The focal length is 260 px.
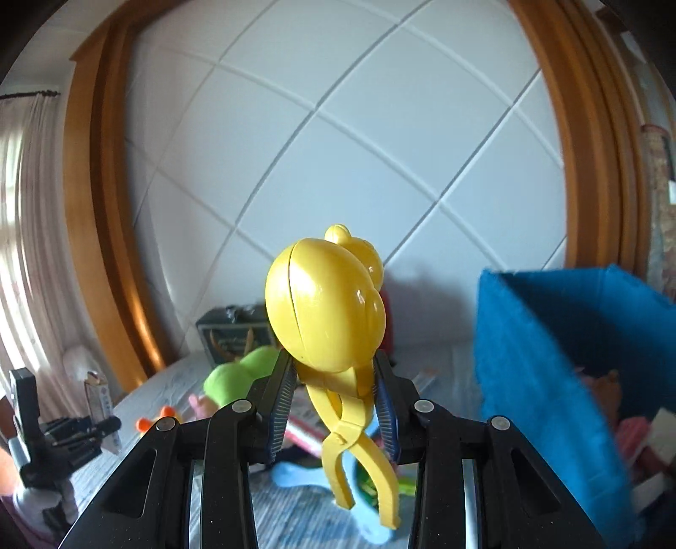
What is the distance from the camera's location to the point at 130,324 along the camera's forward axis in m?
0.789

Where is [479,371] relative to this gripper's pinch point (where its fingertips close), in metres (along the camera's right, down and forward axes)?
(0.290, 0.130, 0.312)

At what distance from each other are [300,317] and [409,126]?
27.12 inches

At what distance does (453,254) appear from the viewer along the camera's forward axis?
67.4 centimetres

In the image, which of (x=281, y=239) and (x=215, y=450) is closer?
(x=215, y=450)

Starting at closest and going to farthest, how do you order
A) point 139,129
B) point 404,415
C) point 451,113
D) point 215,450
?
point 215,450
point 404,415
point 451,113
point 139,129

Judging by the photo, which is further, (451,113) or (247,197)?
(247,197)

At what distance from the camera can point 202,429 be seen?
67mm

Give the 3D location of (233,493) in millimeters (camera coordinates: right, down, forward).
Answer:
(-23, 47, 42)

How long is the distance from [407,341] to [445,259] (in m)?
0.276

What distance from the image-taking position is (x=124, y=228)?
68.0cm

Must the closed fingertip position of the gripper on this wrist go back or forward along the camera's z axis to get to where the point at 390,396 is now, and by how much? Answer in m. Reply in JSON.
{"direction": "back", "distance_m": 0.043}

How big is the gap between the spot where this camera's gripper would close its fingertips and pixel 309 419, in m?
0.344

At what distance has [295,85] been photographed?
1.863ft

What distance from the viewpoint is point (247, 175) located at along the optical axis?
677 mm

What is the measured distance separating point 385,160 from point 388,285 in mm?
349

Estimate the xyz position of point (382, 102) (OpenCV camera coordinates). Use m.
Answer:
(0.131, -0.498, 0.561)

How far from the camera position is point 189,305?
2.829 ft

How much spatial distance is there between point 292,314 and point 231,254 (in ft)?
2.458

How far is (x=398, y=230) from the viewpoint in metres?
0.678

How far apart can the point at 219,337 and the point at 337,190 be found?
1.828 ft

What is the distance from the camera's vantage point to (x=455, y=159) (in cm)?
58.6

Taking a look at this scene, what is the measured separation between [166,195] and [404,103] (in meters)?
0.808

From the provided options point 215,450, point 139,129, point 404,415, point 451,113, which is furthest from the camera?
point 139,129

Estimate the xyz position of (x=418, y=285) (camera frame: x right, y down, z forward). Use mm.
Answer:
(245, -8, 719)

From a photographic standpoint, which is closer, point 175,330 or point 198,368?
point 198,368

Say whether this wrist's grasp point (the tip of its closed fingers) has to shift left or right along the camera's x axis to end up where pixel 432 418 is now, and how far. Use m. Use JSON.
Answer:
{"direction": "right", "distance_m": 0.029}
